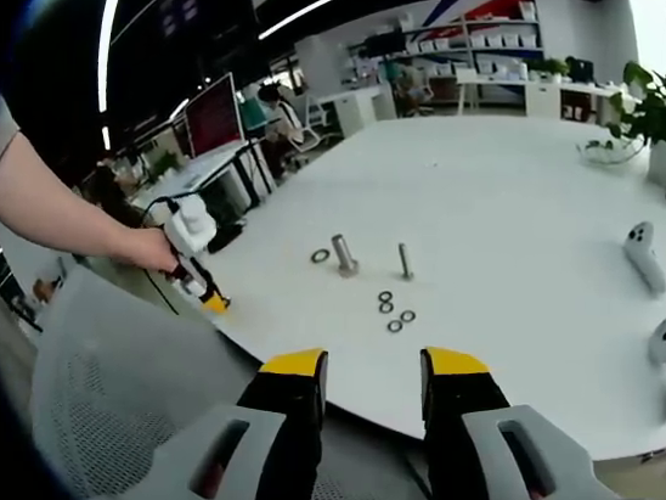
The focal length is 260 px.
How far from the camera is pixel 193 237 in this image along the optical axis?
0.34m

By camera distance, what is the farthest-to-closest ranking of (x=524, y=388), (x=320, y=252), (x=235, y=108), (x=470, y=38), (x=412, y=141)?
(x=470, y=38) > (x=412, y=141) > (x=235, y=108) > (x=320, y=252) > (x=524, y=388)

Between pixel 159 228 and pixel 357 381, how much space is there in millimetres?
362

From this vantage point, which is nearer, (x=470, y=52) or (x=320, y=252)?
(x=320, y=252)

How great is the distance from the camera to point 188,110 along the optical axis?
2.640ft

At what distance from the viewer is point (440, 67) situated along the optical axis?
4.20 metres

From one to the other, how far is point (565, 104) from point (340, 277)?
167.92 inches

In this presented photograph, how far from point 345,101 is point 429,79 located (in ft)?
8.05

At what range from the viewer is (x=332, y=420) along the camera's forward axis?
9.37 inches

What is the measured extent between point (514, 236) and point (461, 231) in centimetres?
9.3

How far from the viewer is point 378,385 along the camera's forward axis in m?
0.25

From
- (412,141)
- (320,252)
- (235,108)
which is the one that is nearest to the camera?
(320,252)

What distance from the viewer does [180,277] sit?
13.92 inches

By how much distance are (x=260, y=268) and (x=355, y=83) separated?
594.8 cm

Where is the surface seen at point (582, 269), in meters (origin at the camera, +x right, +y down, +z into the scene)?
(0.348, 0.033, 0.235)

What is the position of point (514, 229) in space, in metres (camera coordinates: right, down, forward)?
(0.298, -0.032, 0.349)

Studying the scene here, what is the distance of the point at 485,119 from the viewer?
2.768 feet

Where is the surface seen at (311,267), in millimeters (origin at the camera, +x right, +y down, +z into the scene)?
(-37, 30, 452)

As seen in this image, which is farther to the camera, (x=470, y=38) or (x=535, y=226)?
(x=470, y=38)

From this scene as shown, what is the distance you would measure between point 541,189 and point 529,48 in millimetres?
5355

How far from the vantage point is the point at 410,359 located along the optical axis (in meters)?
0.26

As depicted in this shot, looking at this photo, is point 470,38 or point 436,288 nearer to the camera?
point 436,288

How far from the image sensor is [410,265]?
0.38 metres
